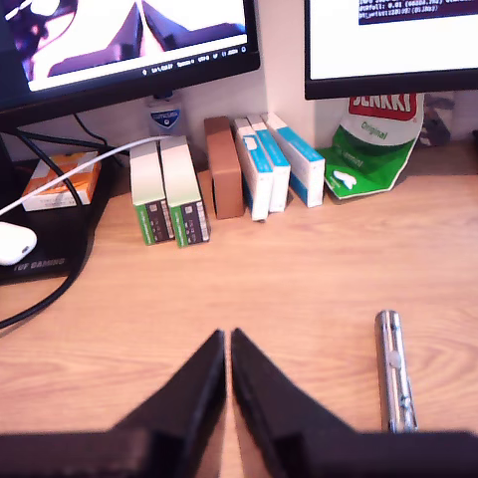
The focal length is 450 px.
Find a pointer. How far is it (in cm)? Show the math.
Location: (394, 373)
Edge pixels: (378, 373), (406, 369)
Apparent span = √((406 − 378)² + (373 − 369)²) = 28 px
Actual span ≈ 1.7 cm
Distance = focal length × actual span / apparent span = 450 × 1.7 / 28 = 27.3 cm
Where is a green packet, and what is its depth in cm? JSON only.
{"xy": [369, 160], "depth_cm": 49.8}
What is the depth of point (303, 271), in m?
0.390
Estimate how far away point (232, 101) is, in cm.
55.1
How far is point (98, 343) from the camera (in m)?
0.353
